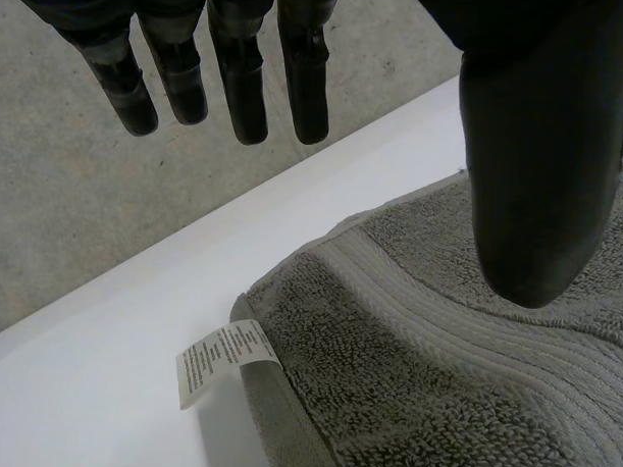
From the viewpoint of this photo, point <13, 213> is 52.9 cm away.
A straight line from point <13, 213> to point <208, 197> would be 25.8 cm long.
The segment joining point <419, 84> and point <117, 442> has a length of 72.3 cm.
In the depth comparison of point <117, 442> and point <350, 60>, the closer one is point <117, 442>.
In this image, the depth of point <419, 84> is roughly 74.2 cm.
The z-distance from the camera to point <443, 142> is 44.2 cm.
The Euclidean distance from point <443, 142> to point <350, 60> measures 31.5 cm.
